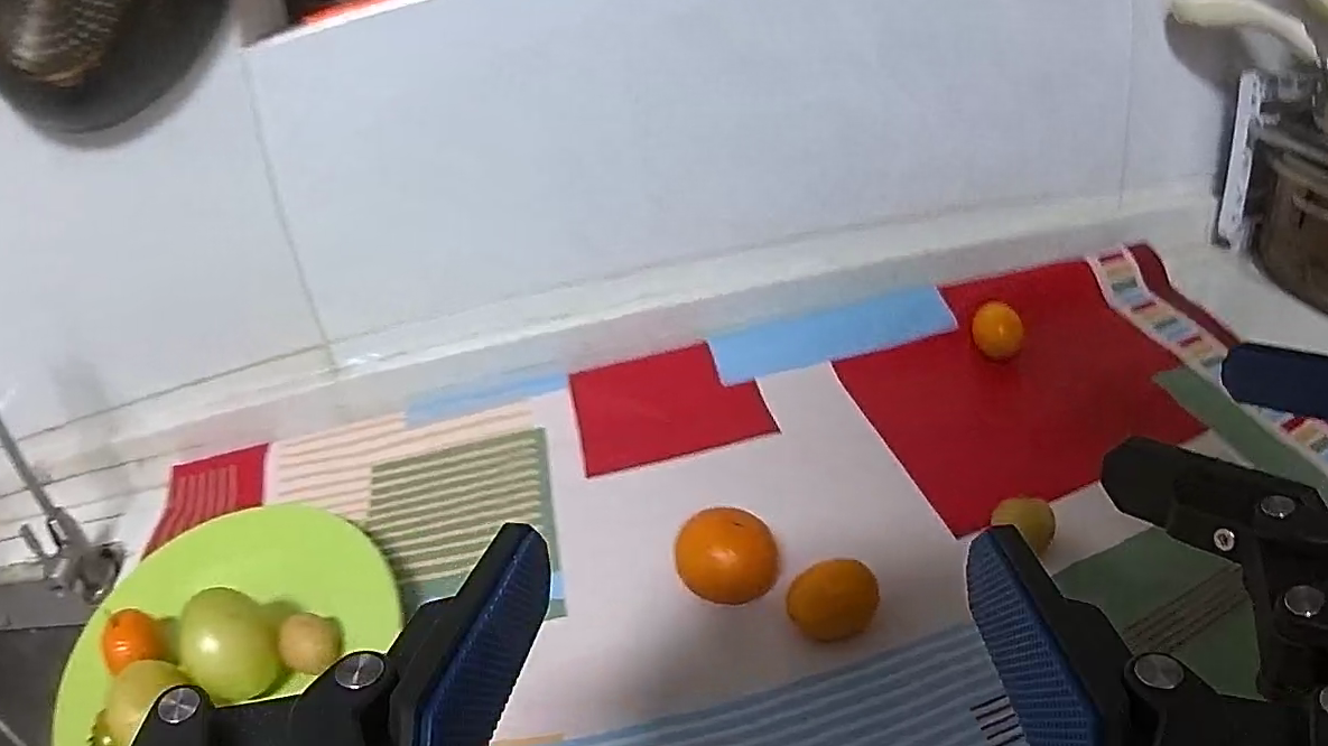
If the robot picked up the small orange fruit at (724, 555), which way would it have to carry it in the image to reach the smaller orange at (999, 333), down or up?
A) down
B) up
B
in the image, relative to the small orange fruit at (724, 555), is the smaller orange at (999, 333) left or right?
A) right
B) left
A
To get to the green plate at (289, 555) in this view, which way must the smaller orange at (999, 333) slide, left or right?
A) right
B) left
B
